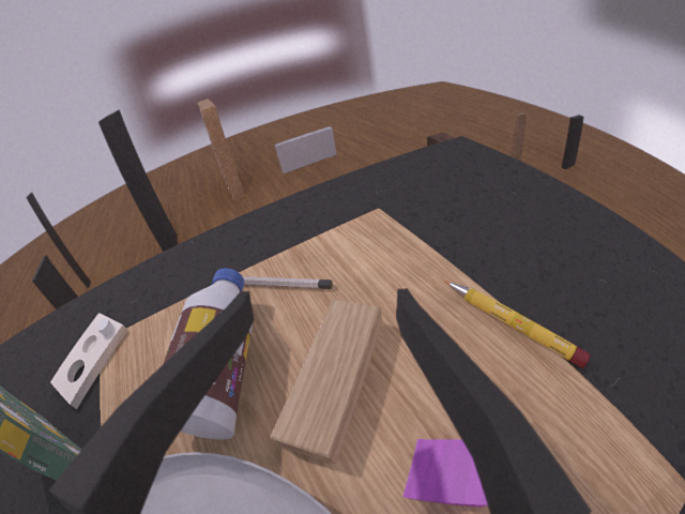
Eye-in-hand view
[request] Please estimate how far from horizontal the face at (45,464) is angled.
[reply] 90 degrees
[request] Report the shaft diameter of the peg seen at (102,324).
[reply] 1.8 cm
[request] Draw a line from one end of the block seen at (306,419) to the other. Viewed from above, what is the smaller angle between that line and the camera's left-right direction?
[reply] 72 degrees
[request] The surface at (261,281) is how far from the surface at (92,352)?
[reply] 21.7 cm
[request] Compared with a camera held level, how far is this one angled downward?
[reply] 41 degrees
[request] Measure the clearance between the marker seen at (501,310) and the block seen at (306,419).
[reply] 7.0 cm
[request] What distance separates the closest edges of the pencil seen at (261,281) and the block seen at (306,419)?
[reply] 3.1 cm
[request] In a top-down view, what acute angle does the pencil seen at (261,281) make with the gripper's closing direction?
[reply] 11 degrees
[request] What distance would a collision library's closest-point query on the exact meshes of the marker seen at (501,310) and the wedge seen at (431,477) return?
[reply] 9.5 cm
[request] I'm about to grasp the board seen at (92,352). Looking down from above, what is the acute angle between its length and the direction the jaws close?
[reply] 72 degrees
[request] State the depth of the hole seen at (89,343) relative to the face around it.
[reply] 0.7 cm
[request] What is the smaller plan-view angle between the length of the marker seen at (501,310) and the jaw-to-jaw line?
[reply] 48 degrees
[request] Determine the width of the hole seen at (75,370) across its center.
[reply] 3.1 cm
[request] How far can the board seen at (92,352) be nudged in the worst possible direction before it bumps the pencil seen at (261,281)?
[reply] 13.1 cm
